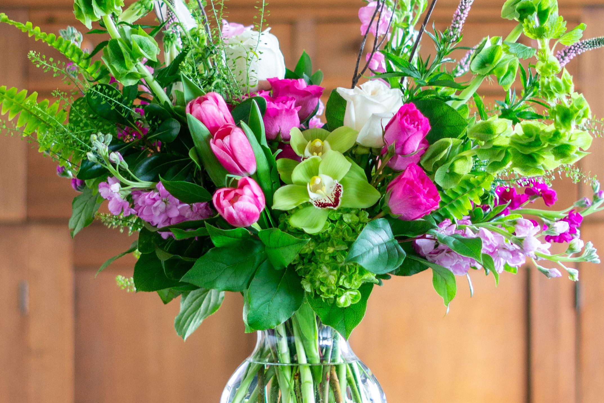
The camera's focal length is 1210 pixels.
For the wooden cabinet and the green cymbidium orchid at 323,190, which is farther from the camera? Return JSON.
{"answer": "wooden cabinet"}

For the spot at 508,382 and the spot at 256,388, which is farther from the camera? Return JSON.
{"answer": "spot at 508,382"}

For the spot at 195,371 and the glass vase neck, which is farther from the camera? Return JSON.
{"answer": "spot at 195,371"}

